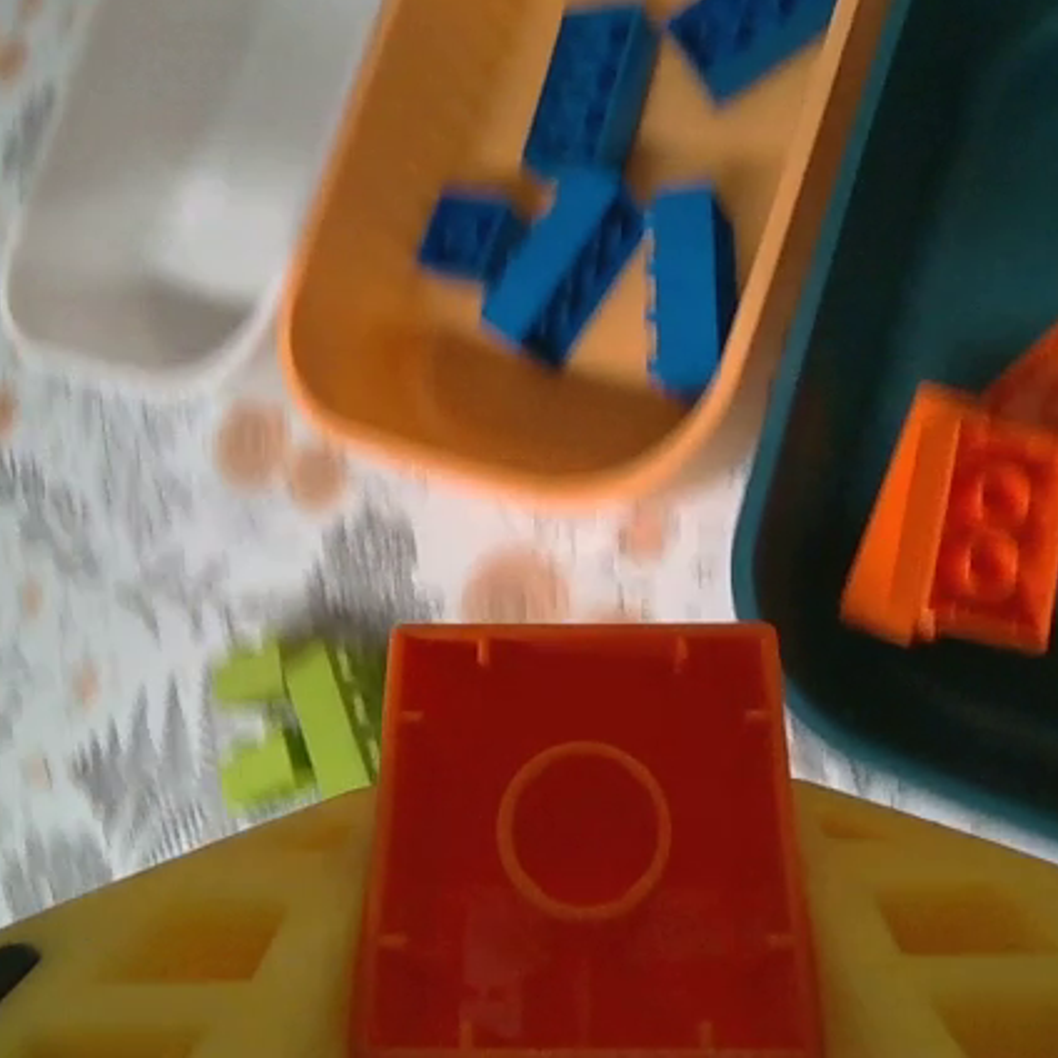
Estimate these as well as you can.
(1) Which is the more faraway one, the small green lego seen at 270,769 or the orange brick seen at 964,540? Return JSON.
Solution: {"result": "small green lego"}
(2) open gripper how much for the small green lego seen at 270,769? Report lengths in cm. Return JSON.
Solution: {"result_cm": 2.0}
